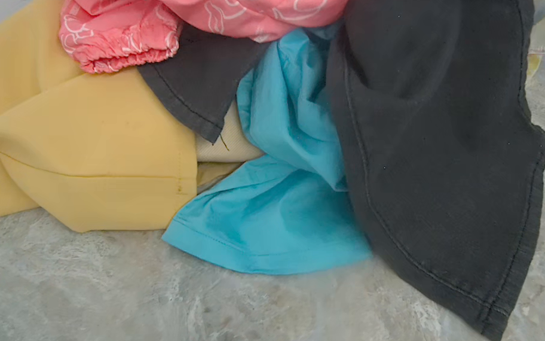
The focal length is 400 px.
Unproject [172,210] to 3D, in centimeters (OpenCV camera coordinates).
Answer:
(-7.9, 3.1, 34.5)

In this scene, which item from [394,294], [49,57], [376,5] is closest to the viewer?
[376,5]

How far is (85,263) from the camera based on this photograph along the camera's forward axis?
0.345 m

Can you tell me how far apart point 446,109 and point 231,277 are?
0.211 metres

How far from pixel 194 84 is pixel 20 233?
0.603ft

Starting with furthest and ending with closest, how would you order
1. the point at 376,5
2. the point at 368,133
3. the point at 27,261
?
1. the point at 27,261
2. the point at 368,133
3. the point at 376,5

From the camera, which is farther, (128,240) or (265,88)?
(128,240)

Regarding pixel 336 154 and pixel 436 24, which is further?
pixel 336 154

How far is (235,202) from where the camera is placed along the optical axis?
13.65 inches

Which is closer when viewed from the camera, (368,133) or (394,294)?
(368,133)

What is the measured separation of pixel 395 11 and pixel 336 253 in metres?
0.181

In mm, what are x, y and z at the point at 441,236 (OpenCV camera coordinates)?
(144, 53, 327)

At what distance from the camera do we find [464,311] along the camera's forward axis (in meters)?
0.297

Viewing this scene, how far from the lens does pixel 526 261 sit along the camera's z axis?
31.3 cm

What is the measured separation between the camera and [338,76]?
28.3 cm

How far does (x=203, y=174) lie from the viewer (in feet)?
1.212

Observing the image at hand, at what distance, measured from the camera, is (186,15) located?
31.0 centimetres

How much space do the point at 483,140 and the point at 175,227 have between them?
0.846ft

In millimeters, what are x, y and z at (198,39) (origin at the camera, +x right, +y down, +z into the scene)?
(-61, -104, 351)

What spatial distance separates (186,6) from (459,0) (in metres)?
0.193

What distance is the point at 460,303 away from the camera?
300 mm

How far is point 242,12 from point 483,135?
0.681 feet

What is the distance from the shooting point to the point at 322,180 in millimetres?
338
